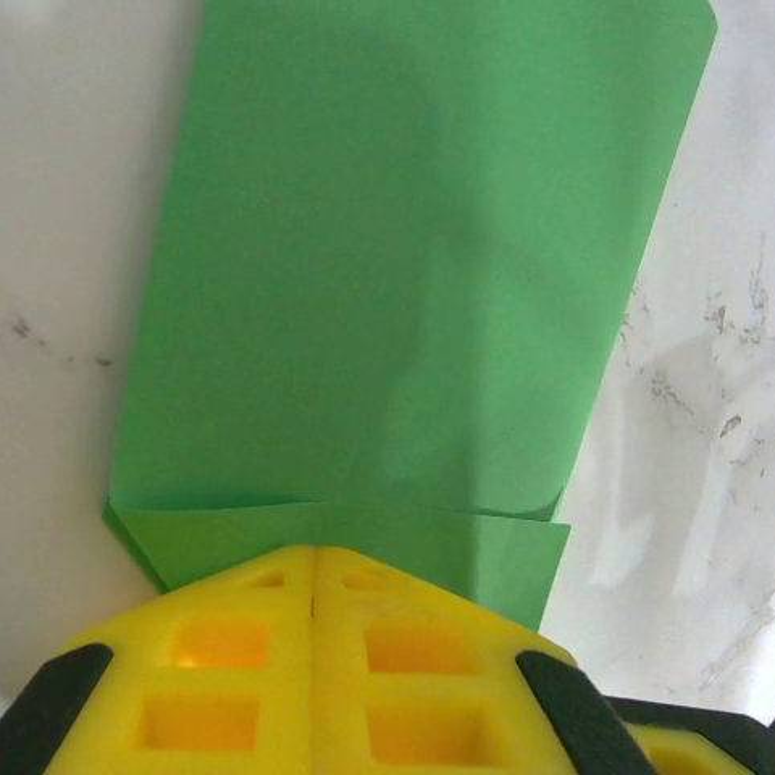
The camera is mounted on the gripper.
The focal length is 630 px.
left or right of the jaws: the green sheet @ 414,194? right
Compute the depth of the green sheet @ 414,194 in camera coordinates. 8.6 centimetres
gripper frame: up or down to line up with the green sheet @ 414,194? up
